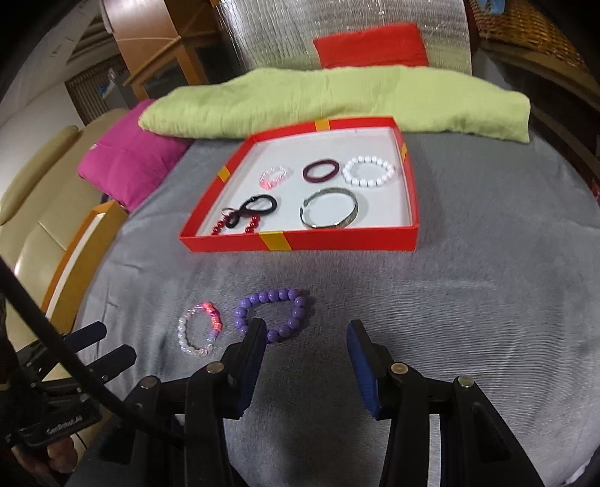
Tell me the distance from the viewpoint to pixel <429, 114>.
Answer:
0.293 meters
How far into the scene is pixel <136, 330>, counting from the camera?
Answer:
0.225 meters
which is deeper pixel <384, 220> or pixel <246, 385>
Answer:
Pixel <384, 220>
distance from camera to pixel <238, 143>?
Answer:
0.446 meters
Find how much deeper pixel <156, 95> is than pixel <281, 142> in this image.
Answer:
0.320 meters
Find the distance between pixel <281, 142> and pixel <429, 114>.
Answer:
0.277 meters
